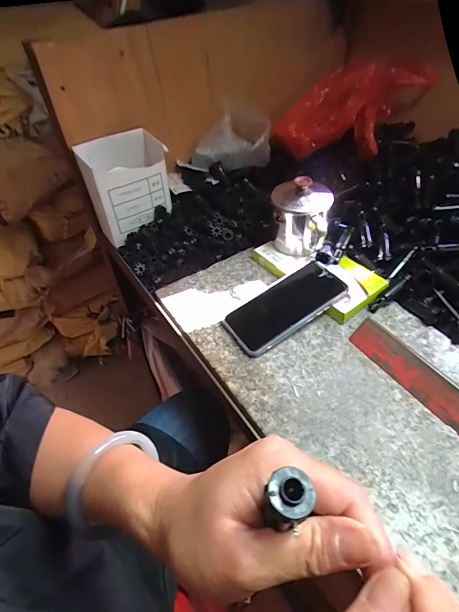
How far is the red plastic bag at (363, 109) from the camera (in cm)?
65.0
